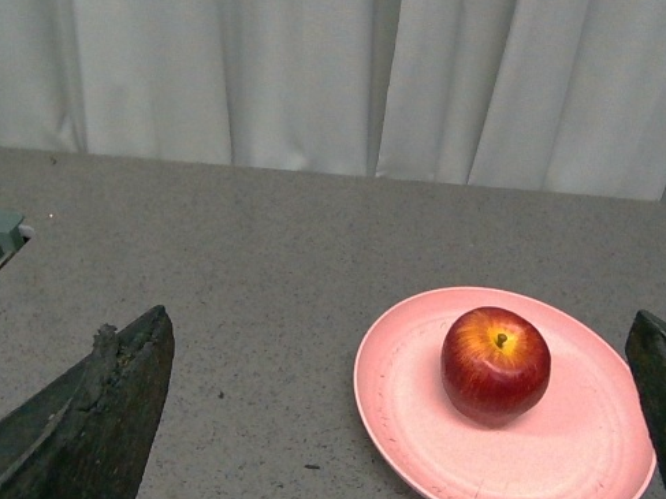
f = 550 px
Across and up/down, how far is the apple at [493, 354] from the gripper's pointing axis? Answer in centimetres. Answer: right by 9.4 cm and down by 20.2 cm
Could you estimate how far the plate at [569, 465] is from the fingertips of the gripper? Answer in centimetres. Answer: 35.7 cm
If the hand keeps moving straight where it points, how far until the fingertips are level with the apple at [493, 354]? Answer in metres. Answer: 0.207 m
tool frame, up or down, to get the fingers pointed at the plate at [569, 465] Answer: down
